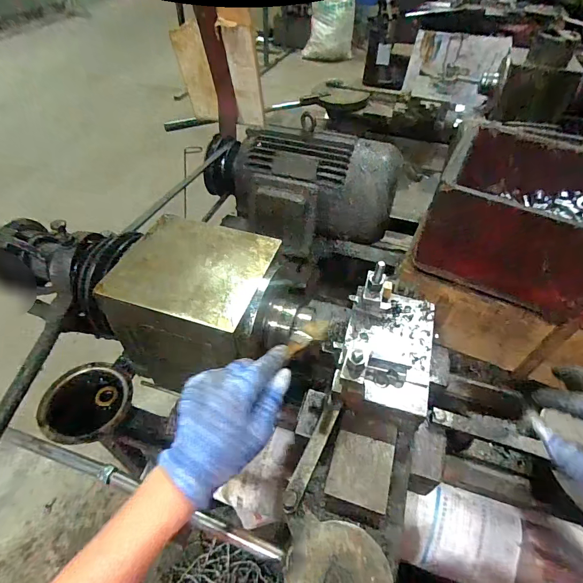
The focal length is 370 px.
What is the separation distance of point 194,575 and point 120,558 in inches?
38.09

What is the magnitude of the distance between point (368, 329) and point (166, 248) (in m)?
0.287

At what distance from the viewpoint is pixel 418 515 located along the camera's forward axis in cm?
50.3

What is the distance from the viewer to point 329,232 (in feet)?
2.303

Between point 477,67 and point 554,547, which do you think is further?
point 477,67

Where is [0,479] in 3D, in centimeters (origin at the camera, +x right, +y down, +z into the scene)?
(-90.5, 58.4, 114.6)

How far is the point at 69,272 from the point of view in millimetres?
483

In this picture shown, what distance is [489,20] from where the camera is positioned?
7.277ft

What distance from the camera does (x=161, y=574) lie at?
3.370 feet

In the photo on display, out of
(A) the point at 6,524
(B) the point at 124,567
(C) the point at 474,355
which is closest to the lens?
(B) the point at 124,567

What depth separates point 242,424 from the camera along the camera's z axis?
0.940 feet

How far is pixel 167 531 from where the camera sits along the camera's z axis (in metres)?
0.279

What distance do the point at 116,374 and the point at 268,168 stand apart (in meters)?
0.443

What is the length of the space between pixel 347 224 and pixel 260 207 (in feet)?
0.527

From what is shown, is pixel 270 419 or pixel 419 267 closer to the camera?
pixel 270 419

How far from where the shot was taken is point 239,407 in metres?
0.286

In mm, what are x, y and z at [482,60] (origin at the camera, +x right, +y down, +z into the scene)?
(1204, -1453, 2322)

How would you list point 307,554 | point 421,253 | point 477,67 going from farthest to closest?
point 477,67, point 421,253, point 307,554

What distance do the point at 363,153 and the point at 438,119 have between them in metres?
0.597

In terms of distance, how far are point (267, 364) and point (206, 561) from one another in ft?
3.383

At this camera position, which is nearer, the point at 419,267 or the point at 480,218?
the point at 480,218

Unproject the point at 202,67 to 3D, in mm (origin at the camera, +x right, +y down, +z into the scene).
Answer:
(-201, -510, 839)

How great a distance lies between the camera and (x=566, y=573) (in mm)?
455
